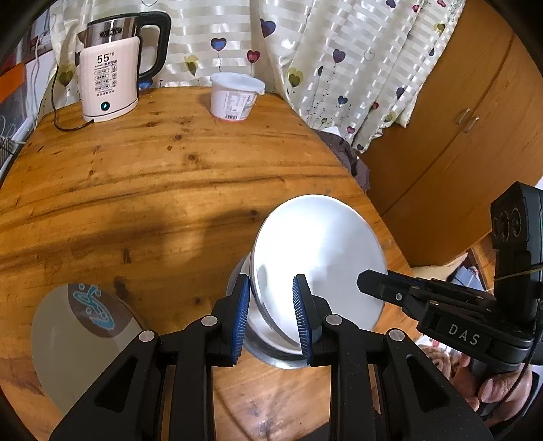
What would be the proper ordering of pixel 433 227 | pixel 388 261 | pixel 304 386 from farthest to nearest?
pixel 433 227, pixel 388 261, pixel 304 386

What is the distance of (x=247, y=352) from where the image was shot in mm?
183

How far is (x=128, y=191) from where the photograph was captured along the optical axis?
236 millimetres

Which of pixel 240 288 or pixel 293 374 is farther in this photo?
pixel 293 374

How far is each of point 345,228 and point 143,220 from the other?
0.742 ft

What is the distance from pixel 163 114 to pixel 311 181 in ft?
1.11

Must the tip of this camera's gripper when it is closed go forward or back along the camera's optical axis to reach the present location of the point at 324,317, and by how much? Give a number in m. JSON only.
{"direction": "back", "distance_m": 0.050}

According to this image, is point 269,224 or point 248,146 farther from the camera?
point 248,146

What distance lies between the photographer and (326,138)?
2.529ft

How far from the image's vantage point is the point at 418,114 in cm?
67.2

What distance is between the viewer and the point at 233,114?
387 millimetres

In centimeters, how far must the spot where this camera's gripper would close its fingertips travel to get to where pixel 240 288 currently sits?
3.0

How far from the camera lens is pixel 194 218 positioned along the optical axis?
24.9 cm

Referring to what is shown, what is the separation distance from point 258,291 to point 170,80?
24.06 inches

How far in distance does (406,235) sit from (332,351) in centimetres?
106.1

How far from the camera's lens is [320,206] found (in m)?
0.16

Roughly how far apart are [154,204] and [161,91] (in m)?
0.40

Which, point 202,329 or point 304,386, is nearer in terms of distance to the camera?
point 202,329

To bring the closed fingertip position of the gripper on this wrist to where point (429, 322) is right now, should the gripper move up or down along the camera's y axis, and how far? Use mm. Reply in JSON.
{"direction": "down", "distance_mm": 18}

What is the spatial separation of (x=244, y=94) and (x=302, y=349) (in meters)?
0.42

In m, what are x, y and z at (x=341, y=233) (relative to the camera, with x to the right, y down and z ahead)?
(0.062, 0.005, 0.172)

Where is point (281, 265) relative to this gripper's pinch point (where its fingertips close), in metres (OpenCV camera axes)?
(0.009, -0.006, 0.026)

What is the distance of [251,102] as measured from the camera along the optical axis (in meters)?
0.38

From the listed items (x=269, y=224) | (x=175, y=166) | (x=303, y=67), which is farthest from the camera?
(x=303, y=67)

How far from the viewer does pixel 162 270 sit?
201 mm

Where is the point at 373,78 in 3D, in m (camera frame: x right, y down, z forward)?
(0.433, -0.625, 0.623)

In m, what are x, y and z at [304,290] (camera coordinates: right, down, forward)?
(0.017, 0.032, 0.102)
